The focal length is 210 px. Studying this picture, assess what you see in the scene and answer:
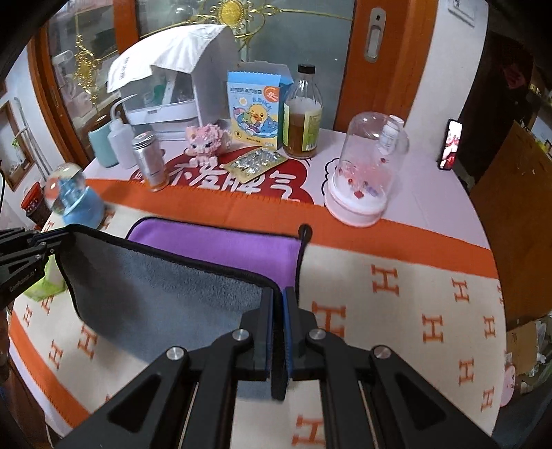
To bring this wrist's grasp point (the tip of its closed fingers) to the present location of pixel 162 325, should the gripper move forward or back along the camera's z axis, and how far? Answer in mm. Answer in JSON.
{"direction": "forward", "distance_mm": 55}

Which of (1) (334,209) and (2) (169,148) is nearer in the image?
(1) (334,209)

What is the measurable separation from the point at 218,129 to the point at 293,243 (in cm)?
26.5

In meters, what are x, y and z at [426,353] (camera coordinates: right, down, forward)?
(0.216, 0.168, 0.212)

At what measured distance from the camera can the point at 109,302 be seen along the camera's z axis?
183 mm

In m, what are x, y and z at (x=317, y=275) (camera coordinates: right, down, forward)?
(0.055, 0.052, 0.282)

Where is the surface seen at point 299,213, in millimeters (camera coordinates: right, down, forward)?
(37, -39, 340)

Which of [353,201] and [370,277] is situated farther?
[353,201]

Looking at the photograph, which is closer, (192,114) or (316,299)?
(316,299)

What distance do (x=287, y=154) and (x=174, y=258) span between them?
355mm

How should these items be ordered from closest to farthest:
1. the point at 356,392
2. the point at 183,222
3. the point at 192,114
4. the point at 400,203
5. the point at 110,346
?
the point at 356,392 → the point at 110,346 → the point at 183,222 → the point at 400,203 → the point at 192,114

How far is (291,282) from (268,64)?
1.262 ft

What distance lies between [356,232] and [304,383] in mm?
235

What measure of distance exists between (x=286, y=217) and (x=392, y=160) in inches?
7.21

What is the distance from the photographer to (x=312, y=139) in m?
0.38

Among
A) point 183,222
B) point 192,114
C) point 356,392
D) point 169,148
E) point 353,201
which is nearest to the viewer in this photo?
point 356,392

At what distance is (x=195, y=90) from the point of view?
0.35 m

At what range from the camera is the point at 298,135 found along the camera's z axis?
372 millimetres

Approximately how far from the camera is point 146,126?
44.3 centimetres

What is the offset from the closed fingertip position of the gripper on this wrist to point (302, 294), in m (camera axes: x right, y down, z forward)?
(0.033, 0.038, 0.138)

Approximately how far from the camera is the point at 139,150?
28.7cm

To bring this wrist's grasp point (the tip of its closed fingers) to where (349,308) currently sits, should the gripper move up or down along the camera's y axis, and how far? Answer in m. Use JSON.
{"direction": "down", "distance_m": 0.057}

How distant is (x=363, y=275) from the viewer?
28.3 centimetres

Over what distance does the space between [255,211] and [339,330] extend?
21.7 centimetres

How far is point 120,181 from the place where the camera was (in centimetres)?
38.6

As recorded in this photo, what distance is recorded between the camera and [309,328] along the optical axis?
0.08 meters

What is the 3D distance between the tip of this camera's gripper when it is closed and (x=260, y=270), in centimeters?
14.9
